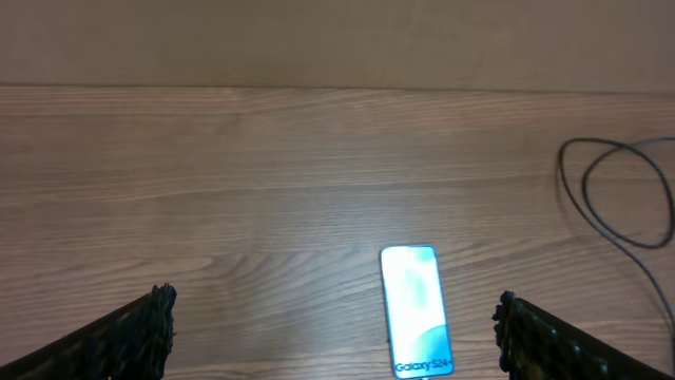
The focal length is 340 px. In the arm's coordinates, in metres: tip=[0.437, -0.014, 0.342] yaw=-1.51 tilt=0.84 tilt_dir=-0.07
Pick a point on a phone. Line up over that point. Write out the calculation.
Phone: pixel (411, 278)
Going straight down, the gripper lands at: (293, 322)
Offset right in the picture: about 0.149 m
Offset up in the picture: about 0.055 m
Picture right, in the arm's axes = (cos(yaw), sin(yaw)) = (cos(-1.51), sin(-1.51)) = (0.061, -0.998)
Picture up, in the arm's axes = (-sin(yaw), cos(yaw)) = (0.998, 0.061)
Move = offset right * picture right + offset up * picture up = 0.149 * (0.061, -0.998) + 0.055 * (0.998, 0.061) = (0.064, -0.145) m
New position = tip + move = (0.437, -0.014) + (0.064, -0.145) = (0.501, -0.159) m
Length of the move = sqrt(0.064^2 + (-0.145)^2) = 0.158 m
Lined up before the move (within 0.02 m)? 0.158 >= 0.02, so no
